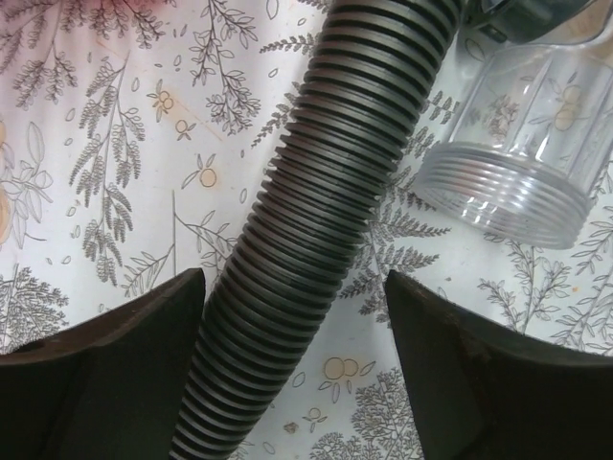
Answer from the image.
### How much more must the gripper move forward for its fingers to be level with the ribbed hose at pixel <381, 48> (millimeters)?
The ribbed hose at pixel <381, 48> is 37 millimeters ahead.

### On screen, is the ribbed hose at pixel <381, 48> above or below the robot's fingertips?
The ribbed hose at pixel <381, 48> appears above the robot's fingertips in the image.

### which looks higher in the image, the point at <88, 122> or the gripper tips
In the image, the point at <88, 122> appears higher than the gripper tips.

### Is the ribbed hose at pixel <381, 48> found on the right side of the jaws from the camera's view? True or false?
true

